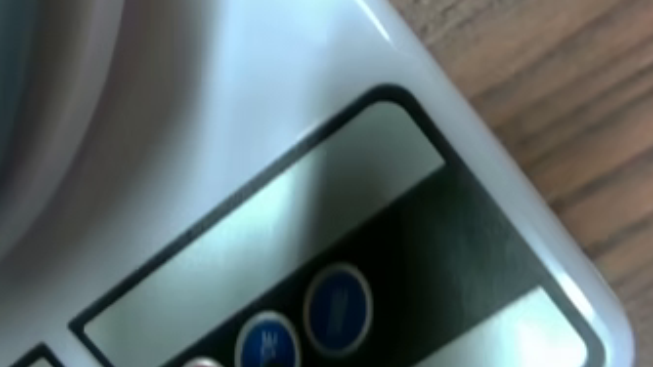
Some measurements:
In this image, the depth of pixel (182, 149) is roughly 0.097 m.
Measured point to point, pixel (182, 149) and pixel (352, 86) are 0.028 m apart.
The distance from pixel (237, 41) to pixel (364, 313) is 0.046 m.
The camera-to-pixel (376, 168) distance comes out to 0.096 m.
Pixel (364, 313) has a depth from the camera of 0.101 m.
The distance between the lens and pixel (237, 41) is 0.094 m.
